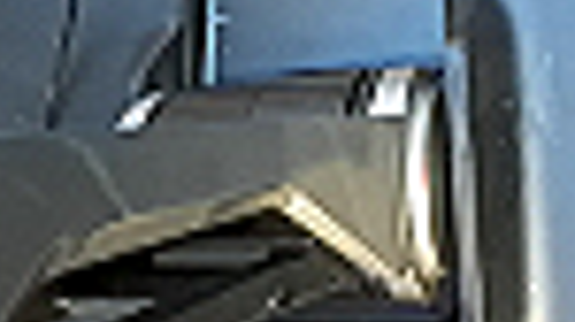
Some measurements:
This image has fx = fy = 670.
what depth is the point at (x=333, y=42) at
Round it. Answer: 46 centimeters
Estimate how far from the lens the point at (x=417, y=49) is. Round it. Answer: 43 centimeters
camera to the point at (x=486, y=49) distance pls
Round it. Answer: 39 centimeters
